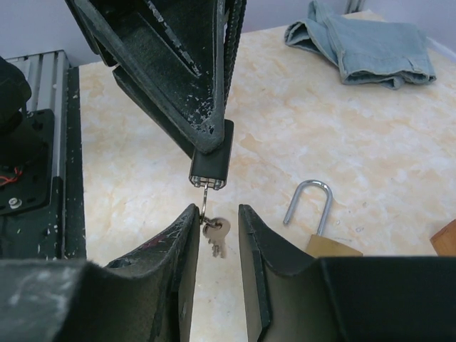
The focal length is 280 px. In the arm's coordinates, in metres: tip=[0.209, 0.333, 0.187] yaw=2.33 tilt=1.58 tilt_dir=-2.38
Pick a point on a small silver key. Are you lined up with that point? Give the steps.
Small silver key: pixel (216, 228)
Spot straight below the gripper: (220, 211)
Offset right in the image: about -0.003 m
Offset up in the image: about -0.004 m
Image right, in the arm's axes = (cos(yaw), sin(yaw)) = (cos(2.33), sin(2.33)) = (-0.688, 0.725)
Image up, in the arm's axes = (-sin(yaw), cos(yaw)) = (-0.725, -0.688)
Move = offset right * image right + offset up * image up = -0.003 * (-0.688, 0.725) + (-0.004) * (-0.725, -0.688) = (0.005, 0.001) m
New position = tip + move = (0.209, 0.333) + (0.005, 0.001) = (0.214, 0.334) m
Distance to move = sqrt(0.005^2 + 0.001^2) = 0.005 m
Lined up (within 0.02 m)? 0.005 < 0.02, so yes
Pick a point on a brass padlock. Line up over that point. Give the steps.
Brass padlock: pixel (320, 246)
Spot straight below the gripper: (220, 211)
Offset right in the image: about 0.105 m
Offset up in the image: about 0.053 m, ignoring height (the point only appears below the landing spot because of the viewpoint)
Image right, in the arm's axes = (cos(yaw), sin(yaw)) = (cos(2.33), sin(2.33)) = (-0.688, 0.725)
Image up, in the arm's axes = (-sin(yaw), cos(yaw)) = (-0.725, -0.688)
Move = offset right * image right + offset up * image up = 0.105 * (-0.688, 0.725) + 0.053 * (-0.725, -0.688) = (-0.111, 0.040) m
New position = tip + move = (0.209, 0.333) + (-0.111, 0.040) = (0.098, 0.373) m
Distance to move = sqrt((-0.111)^2 + 0.040^2) = 0.118 m
Lined up already (within 0.02 m)? 0.118 >= 0.02, so no
